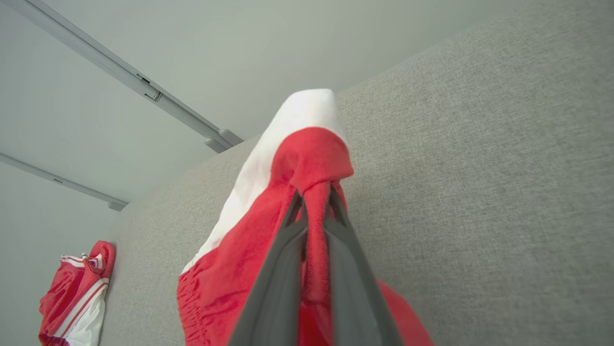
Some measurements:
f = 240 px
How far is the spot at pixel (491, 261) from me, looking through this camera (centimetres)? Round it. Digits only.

12

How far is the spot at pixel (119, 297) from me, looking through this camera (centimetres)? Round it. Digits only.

32

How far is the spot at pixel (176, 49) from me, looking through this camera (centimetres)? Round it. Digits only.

50

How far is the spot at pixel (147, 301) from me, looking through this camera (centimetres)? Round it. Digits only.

27

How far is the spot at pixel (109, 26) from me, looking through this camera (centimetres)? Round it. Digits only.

47

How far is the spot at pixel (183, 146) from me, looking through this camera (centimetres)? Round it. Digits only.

80

